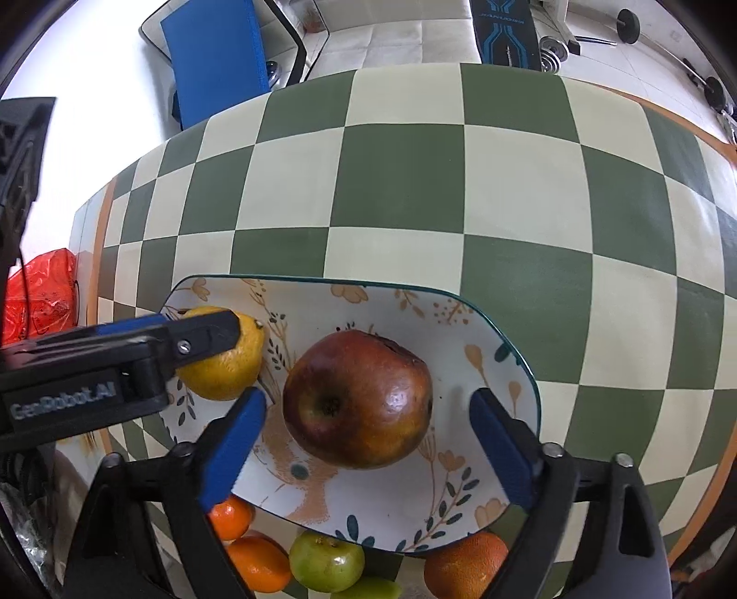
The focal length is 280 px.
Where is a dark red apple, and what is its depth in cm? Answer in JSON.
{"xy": [359, 401], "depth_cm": 9.6}
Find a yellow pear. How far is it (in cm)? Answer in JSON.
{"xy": [226, 373], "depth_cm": 13.3}
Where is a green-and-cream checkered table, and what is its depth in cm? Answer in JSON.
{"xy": [400, 184], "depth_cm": 15.4}
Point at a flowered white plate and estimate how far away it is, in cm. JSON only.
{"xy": [395, 314], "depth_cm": 13.6}
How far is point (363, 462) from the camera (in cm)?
9.8
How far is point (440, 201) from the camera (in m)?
0.148
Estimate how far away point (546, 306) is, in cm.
13.2
